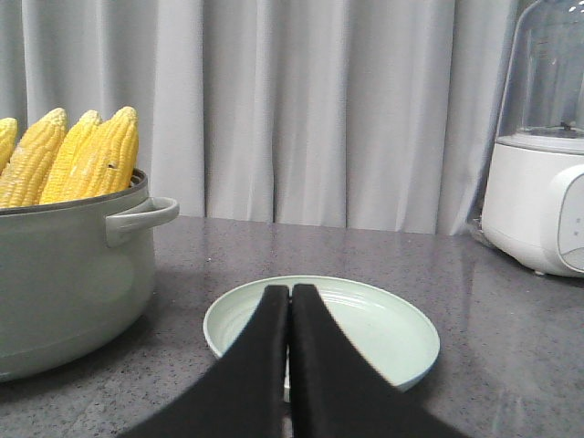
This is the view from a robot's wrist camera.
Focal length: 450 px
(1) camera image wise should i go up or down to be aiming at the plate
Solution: Nudge it down.
